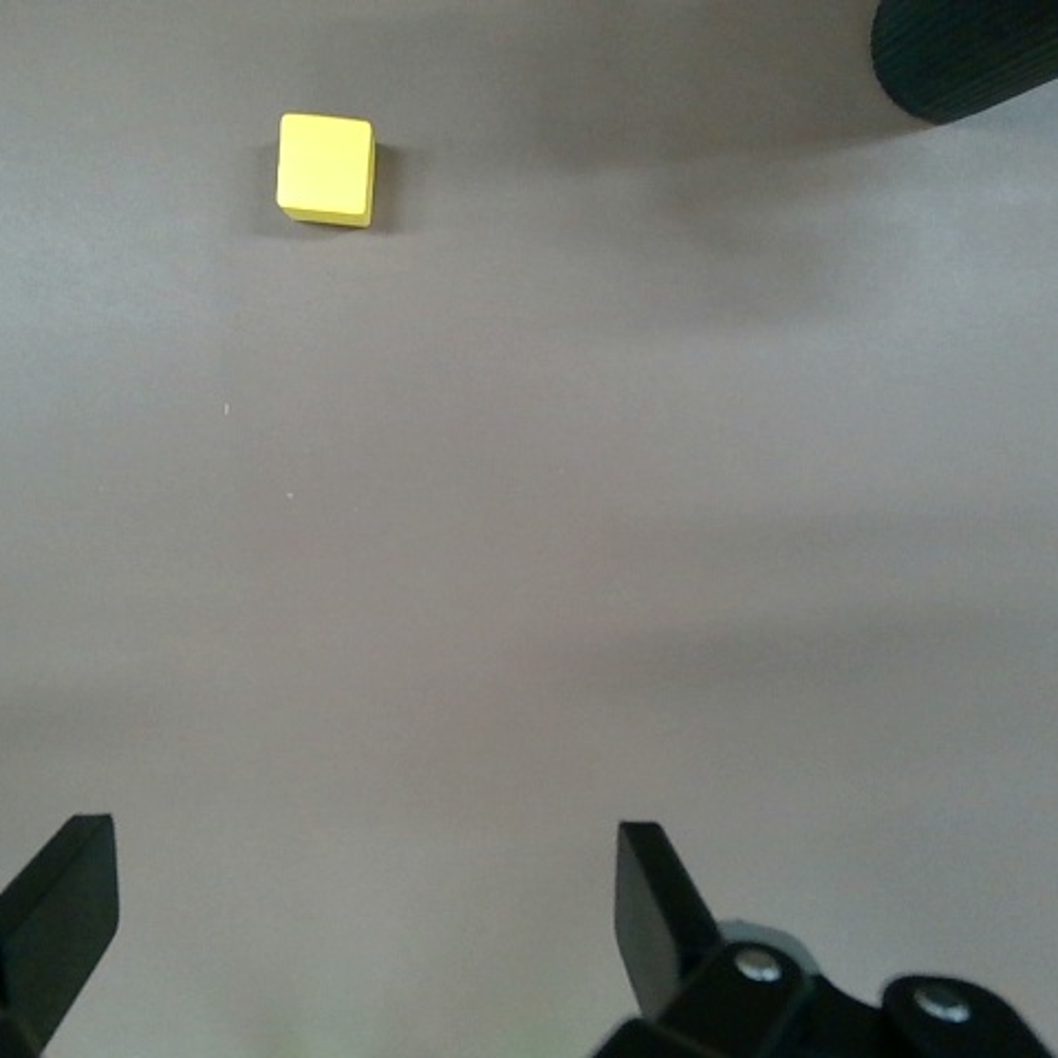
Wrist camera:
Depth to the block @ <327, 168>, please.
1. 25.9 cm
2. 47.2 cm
2.
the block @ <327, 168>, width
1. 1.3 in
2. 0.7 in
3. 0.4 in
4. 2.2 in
4.
